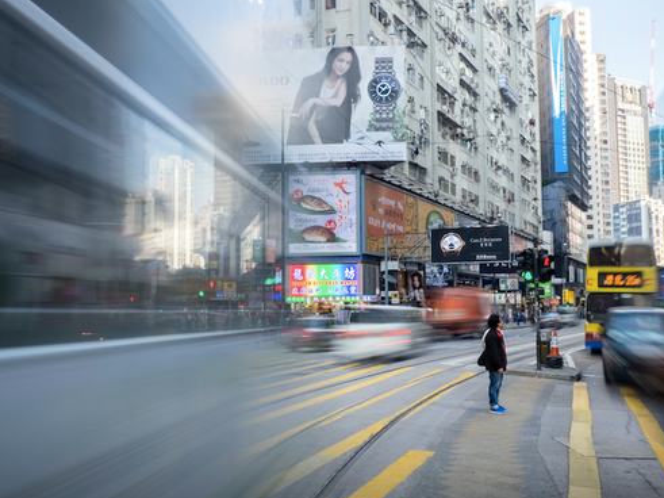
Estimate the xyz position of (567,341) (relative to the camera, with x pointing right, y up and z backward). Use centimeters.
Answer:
(1099, -432, -2917)

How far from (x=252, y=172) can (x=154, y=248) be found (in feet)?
4.07

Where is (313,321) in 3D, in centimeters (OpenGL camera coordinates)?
(-42, -162, -1404)

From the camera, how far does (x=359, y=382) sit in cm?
1243

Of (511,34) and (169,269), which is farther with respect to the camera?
(511,34)

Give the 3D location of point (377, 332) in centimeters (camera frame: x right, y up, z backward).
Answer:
(124, -223, -1683)

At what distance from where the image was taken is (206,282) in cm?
312

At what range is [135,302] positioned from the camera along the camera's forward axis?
2.53 m

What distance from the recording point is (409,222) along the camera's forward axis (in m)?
38.7

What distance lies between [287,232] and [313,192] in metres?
23.8

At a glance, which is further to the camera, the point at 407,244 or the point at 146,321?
the point at 407,244

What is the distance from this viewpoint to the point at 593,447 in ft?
22.0

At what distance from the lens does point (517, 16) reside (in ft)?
204

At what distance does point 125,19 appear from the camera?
245cm

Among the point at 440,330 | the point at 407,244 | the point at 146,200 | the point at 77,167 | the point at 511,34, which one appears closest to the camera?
the point at 77,167

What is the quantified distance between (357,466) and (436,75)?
38.5 metres

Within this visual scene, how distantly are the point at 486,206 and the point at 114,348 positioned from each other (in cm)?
5060

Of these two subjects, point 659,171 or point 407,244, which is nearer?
point 659,171

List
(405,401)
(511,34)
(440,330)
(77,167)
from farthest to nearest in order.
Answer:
(511,34)
(440,330)
(405,401)
(77,167)

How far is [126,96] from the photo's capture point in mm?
2533

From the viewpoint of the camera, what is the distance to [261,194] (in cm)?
396

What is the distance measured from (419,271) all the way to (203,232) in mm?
38257

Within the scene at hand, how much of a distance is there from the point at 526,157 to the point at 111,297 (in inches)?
2579
